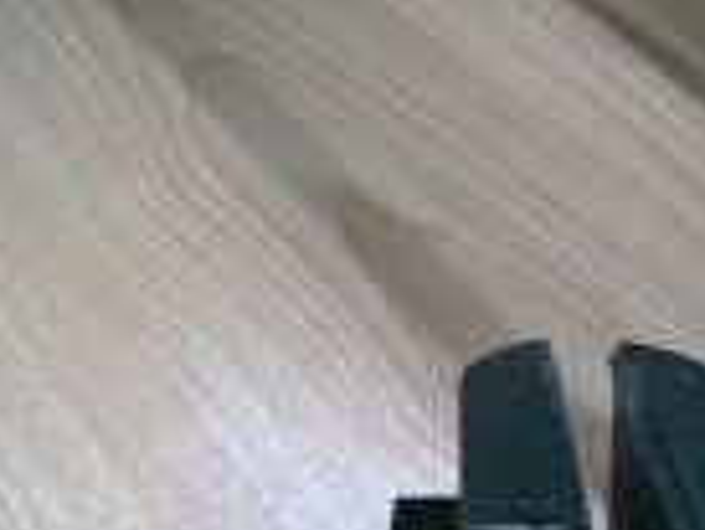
What's the range from the camera to the spot at pixel (192, 414) in inches? around 6.5 inches
What depth would a depth sensor at the camera report for the spot at pixel (352, 198) in inches? around 7.4 inches
Taking depth into account, what's the distance between the spot at pixel (414, 192) and the spot at pixel (522, 12) in inches? around 1.9 inches
Depth reading at the spot at pixel (666, 527) in inches? around 3.0 inches
What depth would a depth sensor at the camera report for the spot at pixel (172, 331) in inches? around 6.9 inches
i need the depth for the spot at pixel (522, 12)
Measure in inches. around 8.4 inches
